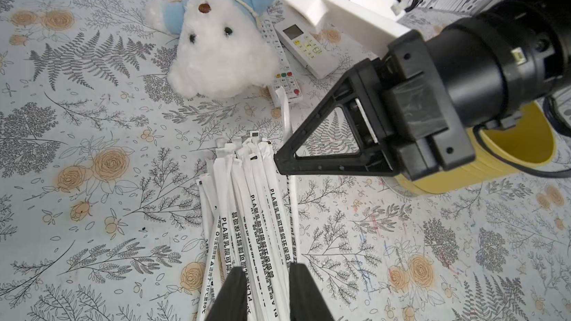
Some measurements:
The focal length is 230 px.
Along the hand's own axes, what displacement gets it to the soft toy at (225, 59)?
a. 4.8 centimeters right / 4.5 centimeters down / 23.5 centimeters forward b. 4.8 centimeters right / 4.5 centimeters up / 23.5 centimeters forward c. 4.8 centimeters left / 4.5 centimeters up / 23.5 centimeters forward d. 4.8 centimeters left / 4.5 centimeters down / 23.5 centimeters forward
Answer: c
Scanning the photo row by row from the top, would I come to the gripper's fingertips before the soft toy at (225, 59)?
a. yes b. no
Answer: b
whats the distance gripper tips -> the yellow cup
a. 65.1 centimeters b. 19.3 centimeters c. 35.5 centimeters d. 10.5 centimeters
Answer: c
